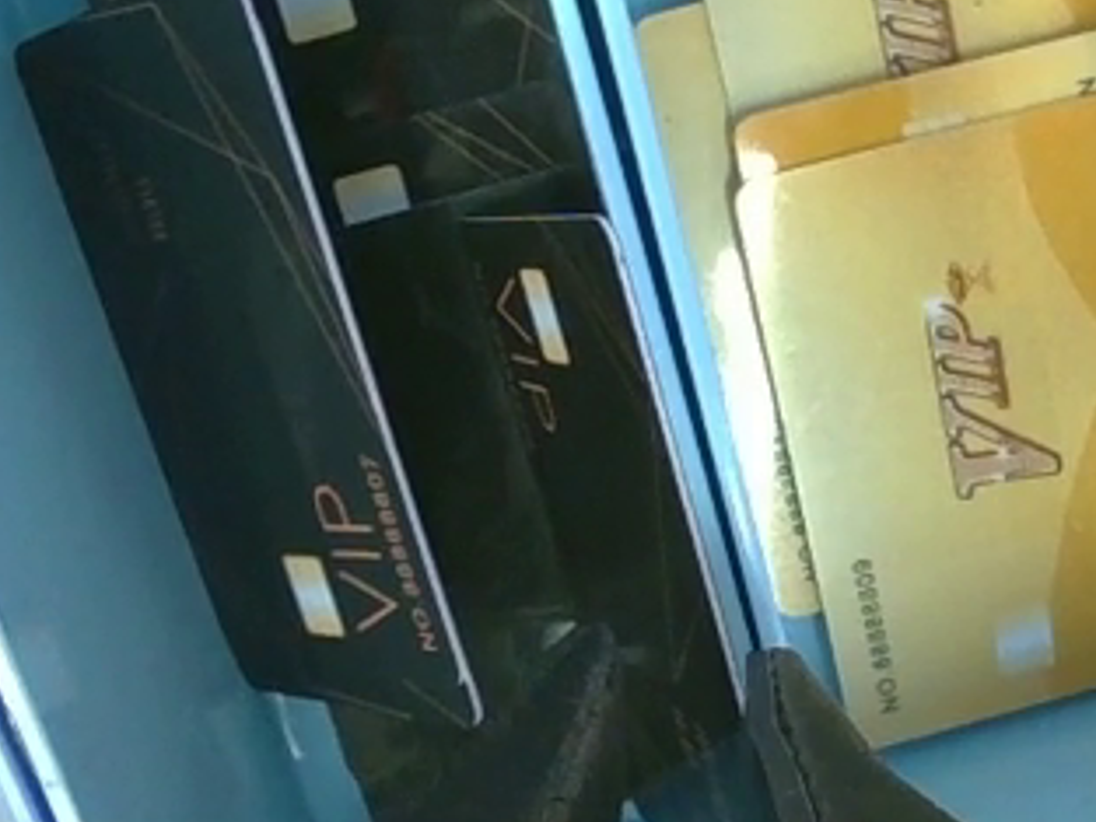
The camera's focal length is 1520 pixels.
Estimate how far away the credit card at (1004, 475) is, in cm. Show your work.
True size ≈ 8.4 cm
Endpoints: (931, 137), (1053, 697)
Apparent size = √((1053 − 931)² + (697 − 137)²) = 573 px
Distance = focal length × true size / apparent size = 1520 × 8.4 / 573 = 22.3 cm
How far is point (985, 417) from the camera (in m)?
0.210
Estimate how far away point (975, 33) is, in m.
0.198
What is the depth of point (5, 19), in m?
0.187
